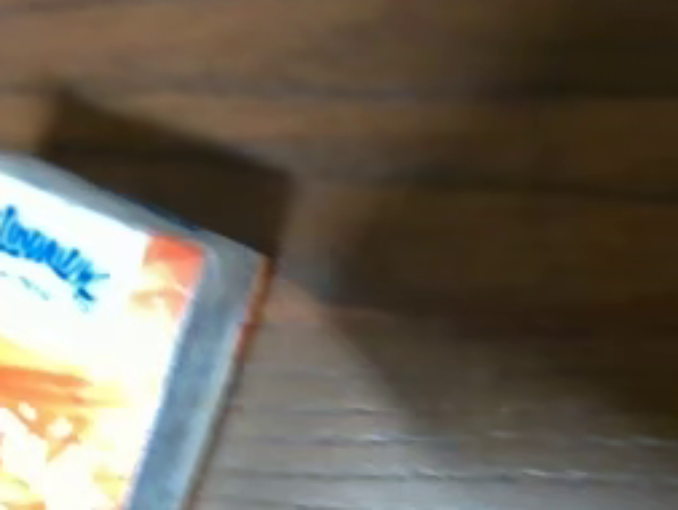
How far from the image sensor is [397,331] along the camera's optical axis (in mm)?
142

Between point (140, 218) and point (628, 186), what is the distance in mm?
73

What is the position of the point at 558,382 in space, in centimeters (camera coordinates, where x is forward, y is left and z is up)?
(13.5, -3.2, -1.9)

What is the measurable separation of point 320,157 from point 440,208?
22 mm

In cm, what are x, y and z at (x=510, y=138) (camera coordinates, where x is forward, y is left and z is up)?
(13.8, -2.6, 1.8)

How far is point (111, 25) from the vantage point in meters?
0.160

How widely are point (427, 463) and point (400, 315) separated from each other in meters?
0.024

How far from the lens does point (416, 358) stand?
141mm

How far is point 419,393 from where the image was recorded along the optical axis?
141 millimetres

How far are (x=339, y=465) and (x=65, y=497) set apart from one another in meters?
0.045

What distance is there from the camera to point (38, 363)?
0.436 ft

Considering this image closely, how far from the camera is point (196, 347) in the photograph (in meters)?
0.133

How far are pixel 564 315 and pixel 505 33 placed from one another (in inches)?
1.73

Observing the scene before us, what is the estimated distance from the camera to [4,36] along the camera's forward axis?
0.168 metres

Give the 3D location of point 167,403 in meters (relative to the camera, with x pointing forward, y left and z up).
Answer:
(0.130, 0.026, -0.023)

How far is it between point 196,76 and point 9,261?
0.154 ft

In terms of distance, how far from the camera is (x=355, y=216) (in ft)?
0.475

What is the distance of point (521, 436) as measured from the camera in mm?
136

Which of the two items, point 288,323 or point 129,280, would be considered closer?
point 129,280
